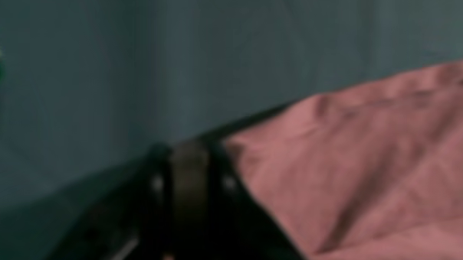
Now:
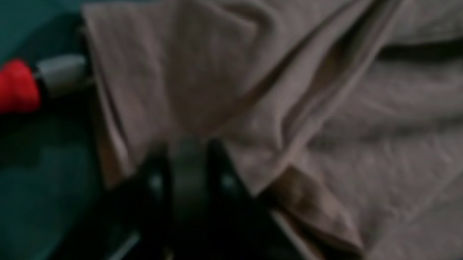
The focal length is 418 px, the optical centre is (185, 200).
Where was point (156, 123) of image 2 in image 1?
out of view
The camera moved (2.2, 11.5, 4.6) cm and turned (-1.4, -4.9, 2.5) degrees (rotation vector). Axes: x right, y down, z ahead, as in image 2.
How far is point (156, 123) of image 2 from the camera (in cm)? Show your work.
Match in image 1: out of view, so can't triangulate
Estimated depth ≈ 14.9 cm
